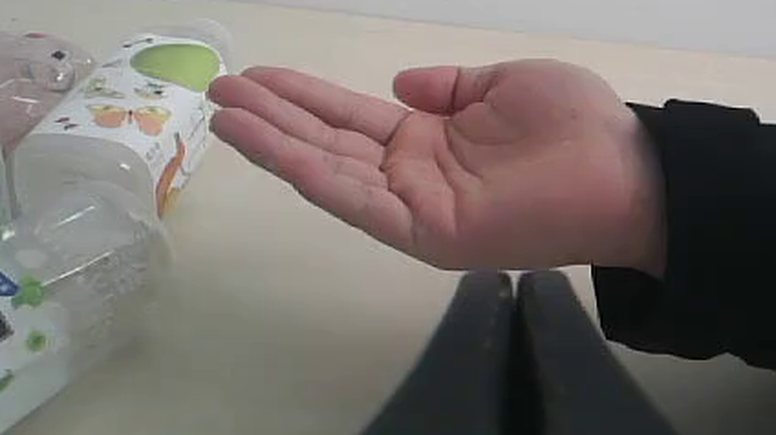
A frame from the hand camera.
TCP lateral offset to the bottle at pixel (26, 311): 0.16 meters left
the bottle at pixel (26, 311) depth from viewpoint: 0.31 meters
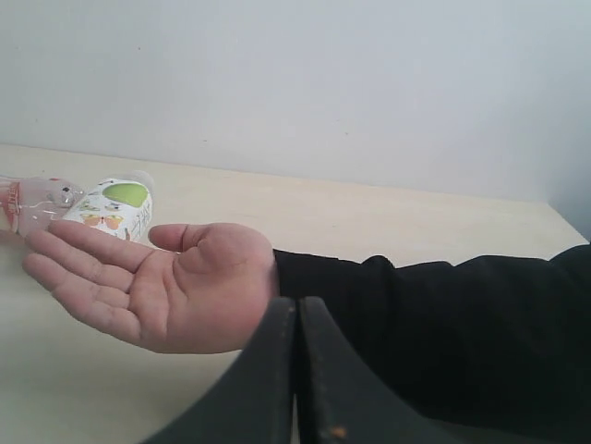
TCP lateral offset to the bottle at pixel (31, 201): 0.26 meters left
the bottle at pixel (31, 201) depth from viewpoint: 0.46 meters
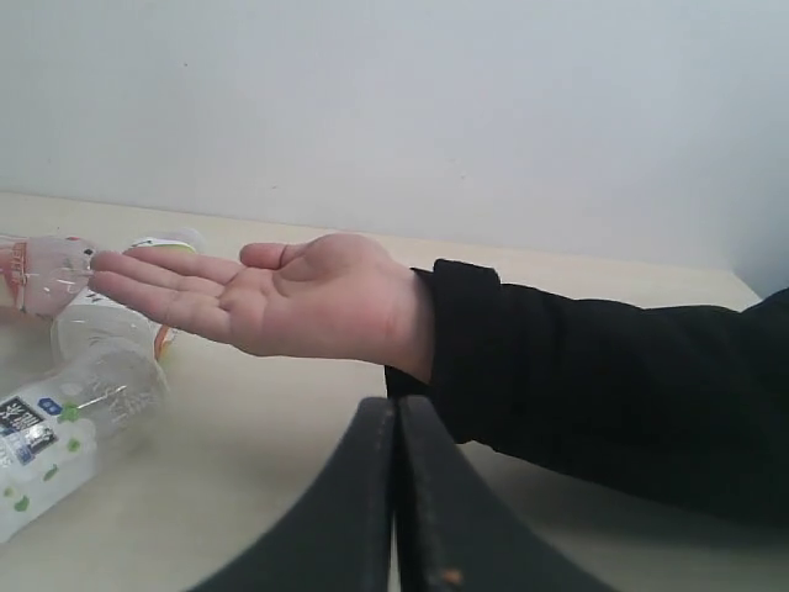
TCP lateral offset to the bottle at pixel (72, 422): 0.16 meters left
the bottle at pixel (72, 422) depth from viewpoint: 0.31 meters
